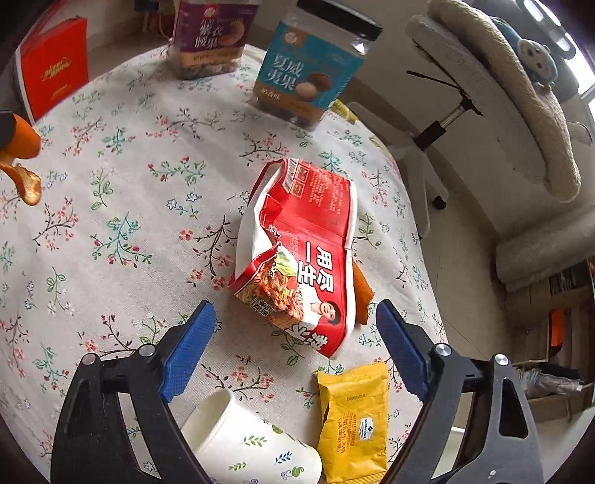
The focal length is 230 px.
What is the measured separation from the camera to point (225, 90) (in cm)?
23.0

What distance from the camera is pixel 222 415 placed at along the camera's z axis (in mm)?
86

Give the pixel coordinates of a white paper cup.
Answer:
[253,443]

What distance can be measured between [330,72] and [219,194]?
163 millimetres

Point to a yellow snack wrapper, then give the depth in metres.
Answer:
(353, 417), 0.151 metres

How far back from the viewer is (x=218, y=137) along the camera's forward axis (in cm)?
20.2

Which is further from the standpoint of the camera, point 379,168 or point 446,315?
point 446,315

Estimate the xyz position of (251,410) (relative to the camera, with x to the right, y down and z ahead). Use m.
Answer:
(-0.034, 0.122, 0.133)

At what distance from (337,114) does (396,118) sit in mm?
866

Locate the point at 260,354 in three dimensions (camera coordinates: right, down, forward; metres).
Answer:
(-0.027, 0.081, 0.153)

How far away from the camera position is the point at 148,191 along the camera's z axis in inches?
6.21

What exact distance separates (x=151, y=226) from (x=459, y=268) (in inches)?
40.72

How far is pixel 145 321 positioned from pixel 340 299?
0.139 m

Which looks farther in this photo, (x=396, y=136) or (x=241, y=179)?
(x=396, y=136)

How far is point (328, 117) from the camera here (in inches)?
11.32

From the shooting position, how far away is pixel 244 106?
23.1cm

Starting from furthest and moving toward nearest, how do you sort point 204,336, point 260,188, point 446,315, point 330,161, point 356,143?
point 446,315 > point 356,143 > point 330,161 > point 260,188 > point 204,336

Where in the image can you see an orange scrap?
[363, 290]

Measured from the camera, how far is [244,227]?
13.3 cm

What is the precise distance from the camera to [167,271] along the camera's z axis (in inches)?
5.76
